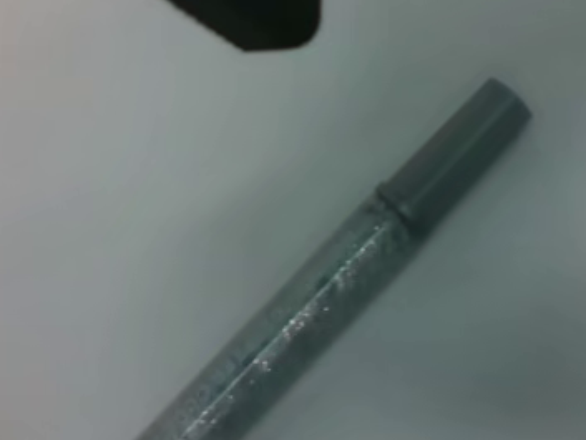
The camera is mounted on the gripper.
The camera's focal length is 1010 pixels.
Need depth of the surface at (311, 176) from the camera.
It's 210 mm away.
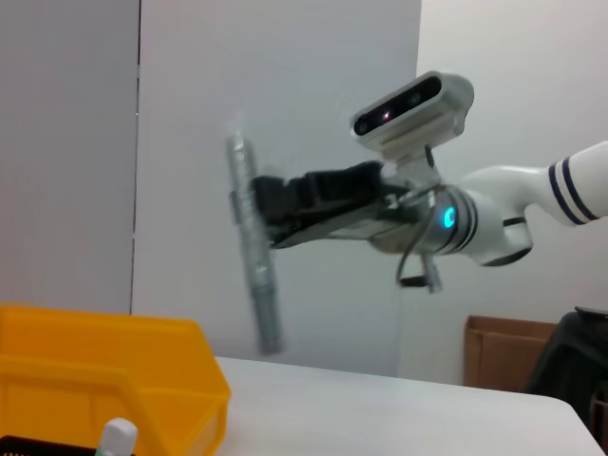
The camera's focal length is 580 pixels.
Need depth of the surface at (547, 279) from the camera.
It's 2583 mm away.
